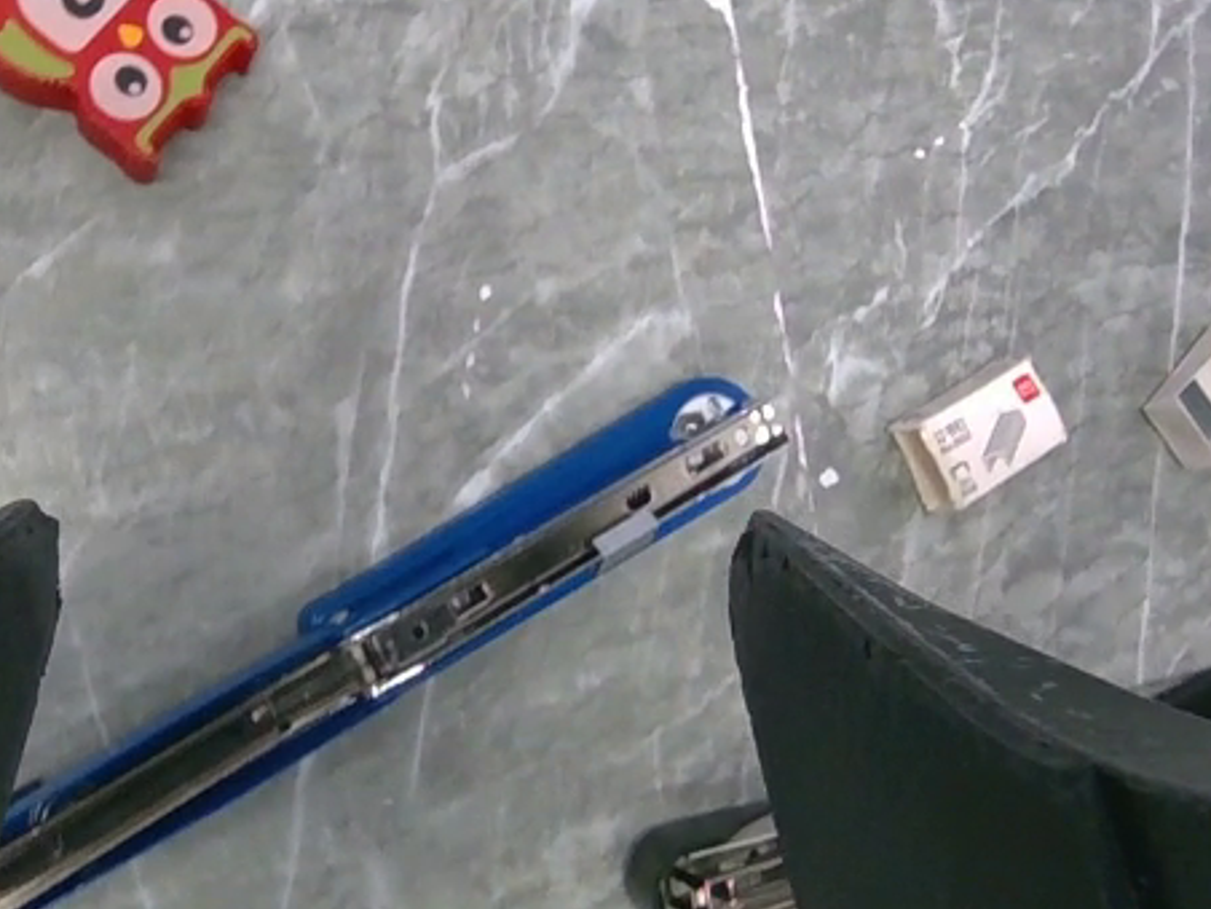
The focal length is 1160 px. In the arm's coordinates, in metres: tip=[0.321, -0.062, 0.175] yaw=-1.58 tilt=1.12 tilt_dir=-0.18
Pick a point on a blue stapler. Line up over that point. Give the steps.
Blue stapler: pixel (673, 457)
Where the gripper would land: (204, 574)
Offset right in the image ≈ 0.122 m
Offset up in the image ≈ 0.033 m
Image right, in the arm's axes = (cos(yaw), sin(yaw)) = (cos(-1.58), sin(-1.58)) = (-0.009, -1.000)
Image up, in the arm's axes = (-sin(yaw), cos(yaw)) = (1.000, -0.009)
Move = offset right * image right + offset up * image up = 0.122 * (-0.009, -1.000) + 0.033 * (1.000, -0.009) = (0.032, -0.122) m
Target = tip + move = (0.321, -0.062) + (0.032, -0.122) = (0.353, -0.184) m
Length of the move = sqrt(0.032^2 + (-0.122)^2) = 0.126 m
Lined up before the move (within 0.02 m)? 0.126 >= 0.02, so no
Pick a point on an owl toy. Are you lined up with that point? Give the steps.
Owl toy: pixel (105, 41)
Where the gripper would land: (204, 574)
Offset right in the image ≈ -0.035 m
Offset up in the image ≈ 0.131 m
Image right, in the arm's axes = (cos(yaw), sin(yaw)) = (cos(-1.58), sin(-1.58)) = (-0.009, -1.000)
Image up, in the arm's axes = (-sin(yaw), cos(yaw)) = (1.000, -0.009)
Move = offset right * image right + offset up * image up = -0.035 * (-0.009, -1.000) + 0.131 * (1.000, -0.009) = (0.131, 0.034) m
Target = tip + move = (0.321, -0.062) + (0.131, 0.034) = (0.452, -0.028) m
Length of the move = sqrt(0.131^2 + 0.034^2) = 0.135 m
Lined up (within 0.02 m)? 0.135 >= 0.02, so no
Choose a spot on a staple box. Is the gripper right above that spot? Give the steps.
Staple box: pixel (973, 438)
Where the gripper would land: (204, 574)
Offset right in the image ≈ 0.239 m
Offset up in the image ≈ 0.048 m
Image right, in the arm's axes = (cos(yaw), sin(yaw)) = (cos(-1.58), sin(-1.58)) = (-0.009, -1.000)
Image up, in the arm's axes = (-sin(yaw), cos(yaw)) = (1.000, -0.009)
Move = offset right * image right + offset up * image up = 0.239 * (-0.009, -1.000) + 0.048 * (1.000, -0.009) = (0.046, -0.239) m
Target = tip + move = (0.321, -0.062) + (0.046, -0.239) = (0.367, -0.301) m
Length of the move = sqrt(0.046^2 + (-0.239)^2) = 0.243 m
Lined up (within 0.02 m)? 0.243 >= 0.02, so no
